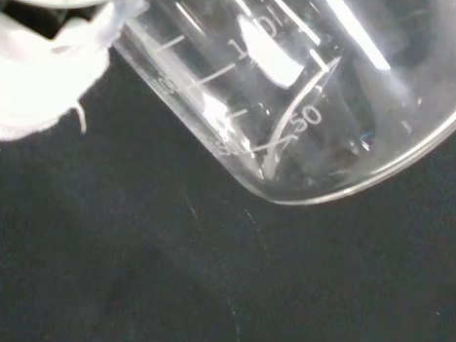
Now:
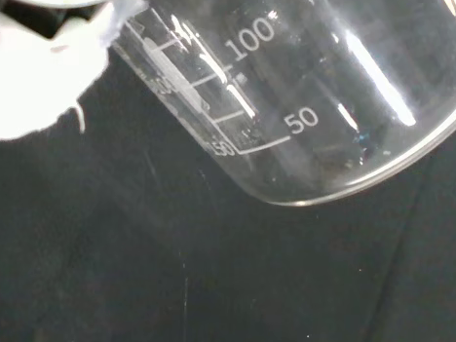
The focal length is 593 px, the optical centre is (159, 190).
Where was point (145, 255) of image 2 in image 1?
[190, 302]
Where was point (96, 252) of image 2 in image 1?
[136, 300]
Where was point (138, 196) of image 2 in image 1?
[178, 238]
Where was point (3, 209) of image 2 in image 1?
[34, 257]
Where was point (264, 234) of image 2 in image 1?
[323, 276]
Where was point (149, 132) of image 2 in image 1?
[186, 170]
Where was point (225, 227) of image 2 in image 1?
[278, 269]
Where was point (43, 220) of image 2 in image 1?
[76, 267]
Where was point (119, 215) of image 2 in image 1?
[158, 260]
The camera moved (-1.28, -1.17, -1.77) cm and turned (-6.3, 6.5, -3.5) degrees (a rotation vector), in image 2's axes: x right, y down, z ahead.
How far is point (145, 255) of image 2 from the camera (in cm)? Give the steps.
In image 1: (190, 302)
Lens distortion: small
With the camera's turn undone = (190, 302) rotated by (6.3, -6.5, 3.5) degrees = (118, 235)
Parallax in x = 118 − 145 = -27 px
Pixels from centre = 118 − 159 = -41 px
Depth = (focal length × move right − pixels from centre × move ahead) ÷ parallax = (593 × (-1.28) − (-41) × (-1.77)) ÷ (-27) = (-759.04 − 72.57) ÷ (-27) = -831.61 ÷ (-27) = 30.8 cm
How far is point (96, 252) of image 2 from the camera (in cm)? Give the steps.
In image 1: (136, 300)
Lens distortion: small
With the camera's turn undone = (136, 300) rotated by (6.3, -6.5, 3.5) degrees = (64, 231)
Parallax in x = 64 − 96 = -32 px
Pixels from centre = 64 − 159 = -95 px
Depth = (focal length × move right − pixels from centre × move ahead) ÷ parallax = (593 × (-1.28) − (-95) × (-1.77)) ÷ (-32) = (-759.04 − 168.15) ÷ (-32) = -927.19 ÷ (-32) = 29.0 cm
